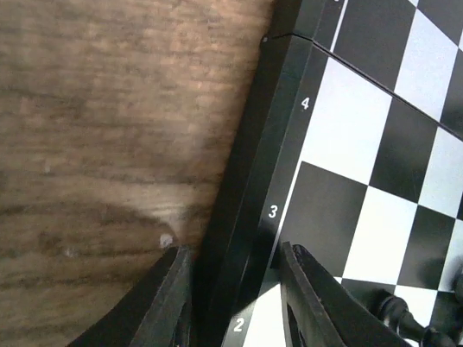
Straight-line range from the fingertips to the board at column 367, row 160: 6 cm.
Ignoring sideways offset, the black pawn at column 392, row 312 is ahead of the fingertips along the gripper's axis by 2 cm.
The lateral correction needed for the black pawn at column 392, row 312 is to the right.
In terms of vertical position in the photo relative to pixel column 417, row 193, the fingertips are further down.
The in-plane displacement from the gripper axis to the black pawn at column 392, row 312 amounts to 6 cm right and 5 cm down.
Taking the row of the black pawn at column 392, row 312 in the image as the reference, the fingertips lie above it.
